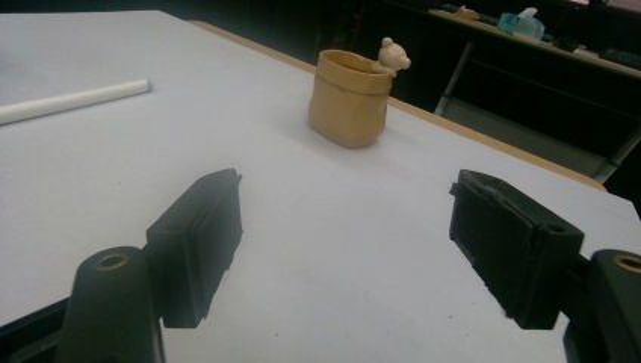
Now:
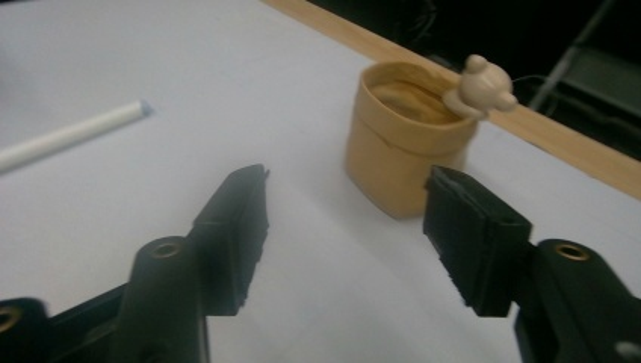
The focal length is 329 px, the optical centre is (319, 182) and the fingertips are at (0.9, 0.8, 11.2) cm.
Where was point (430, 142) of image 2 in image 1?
[367, 85]
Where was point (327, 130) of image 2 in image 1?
[291, 107]
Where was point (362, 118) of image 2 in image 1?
[324, 78]
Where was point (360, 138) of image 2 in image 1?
[322, 92]
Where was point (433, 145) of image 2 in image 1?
[369, 87]
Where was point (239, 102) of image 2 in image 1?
[222, 88]
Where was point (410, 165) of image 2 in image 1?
[356, 102]
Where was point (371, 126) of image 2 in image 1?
[330, 81]
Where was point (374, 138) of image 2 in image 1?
[332, 89]
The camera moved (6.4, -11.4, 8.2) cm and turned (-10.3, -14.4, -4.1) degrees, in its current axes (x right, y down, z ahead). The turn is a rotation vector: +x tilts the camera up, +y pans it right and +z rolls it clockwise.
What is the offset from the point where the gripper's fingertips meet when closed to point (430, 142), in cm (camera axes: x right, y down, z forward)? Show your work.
Match in image 1: (367, 85)
Lens distortion: small
Without the rotation = (367, 85) rotated by (10.3, 14.4, 4.1) degrees = (475, 13)
Disparity in y = 13 - 142 = -129 px
Pixels from centre = 13 - 182 = -169 px
Depth = (focal length * move down - pixels from centre * move ahead) / disparity = (329 * (-11.4) - (-169) * 8.2) / (-129) = (-3750.6 - (-1385.8)) / (-129) = -2364.8 / (-129) = 18.3 cm
Right of the camera = (x - centre x) * depth / focal length = (430 - 319) * 18.3 / 329 = 6.2 cm
Down from the camera = (y - centre y) * depth / focal length = (142 - 182) * 18.3 / 329 = -2.2 cm
Offset = (right, down, depth) - fingertips = (6.2, -2.2, 18.3) - (0.9, 0.8, 11.2) = (5.3, -3.0, 7.1) cm
If I closed now, would that point be between the fingertips? no
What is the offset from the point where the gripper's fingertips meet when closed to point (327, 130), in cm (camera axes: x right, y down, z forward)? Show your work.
Match in image 1: (291, 107)
Lens distortion: small
Without the rotation = (291, 107) rotated by (10.3, 14.4, 4.1) degrees = (383, 41)
Disparity in y = 41 - 130 = -89 px
Pixels from centre = 41 - 182 = -141 px
Depth = (focal length * move down - pixels from centre * move ahead) / disparity = (329 * (-11.4) - (-141) * 8.2) / (-89) = (-3750.6 - (-1156.2)) / (-89) = -2594.4 / (-89) = 29.2 cm
Right of the camera = (x - centre x) * depth / focal length = (327 - 319) * 29.2 / 329 = 0.7 cm
Down from the camera = (y - centre y) * depth / focal length = (130 - 182) * 29.2 / 329 = -4.6 cm
Offset = (right, down, depth) - fingertips = (0.7, -4.6, 29.2) - (0.9, 0.8, 11.2) = (-0.2, -5.4, 18.0) cm
If I closed now, would that point be between the fingertips? no
